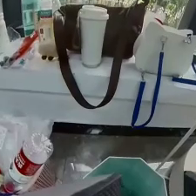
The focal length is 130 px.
closer one (point x=64, y=101, point x=123, y=40): point x=123, y=40
Euclidean distance point x=102, y=44 to point x=64, y=32 (mm): 131
farther from lens, point x=102, y=44 or point x=85, y=110: point x=85, y=110
